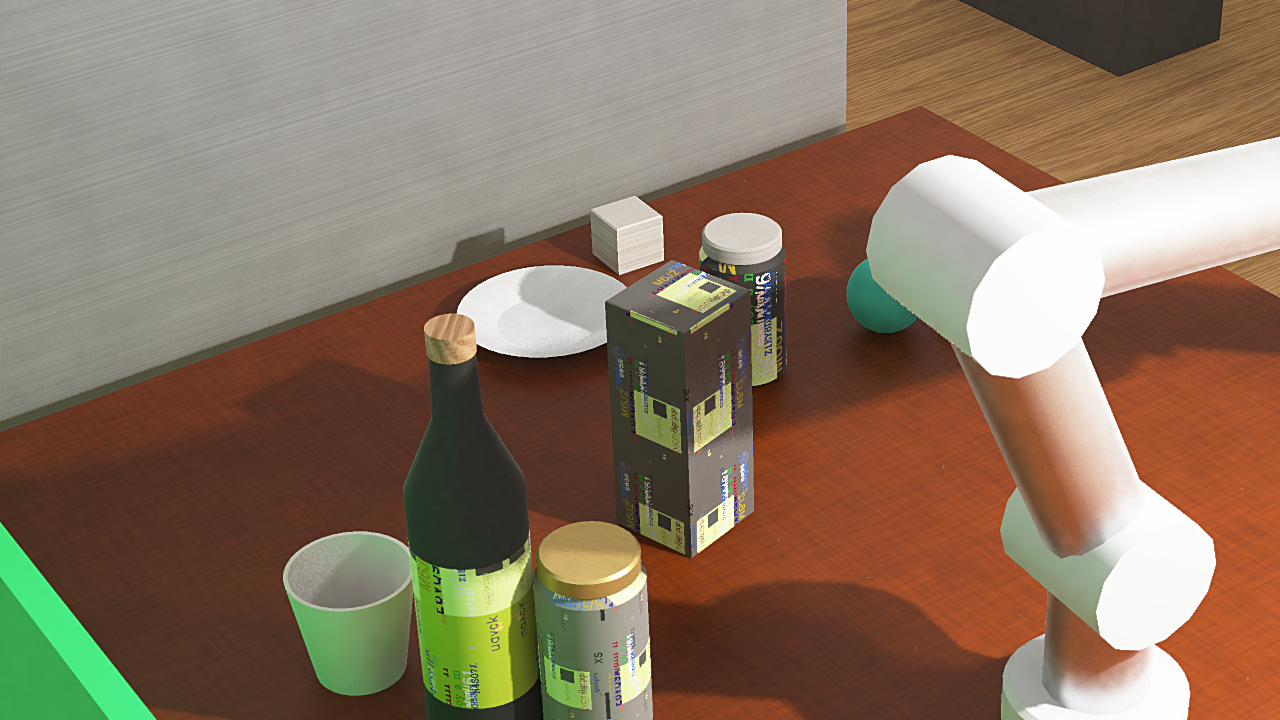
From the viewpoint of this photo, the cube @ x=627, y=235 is 2.05m away.
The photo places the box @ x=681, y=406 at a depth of 1.65m.
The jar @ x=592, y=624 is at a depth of 1.48m.
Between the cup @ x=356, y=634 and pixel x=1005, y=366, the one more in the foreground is pixel x=1005, y=366.
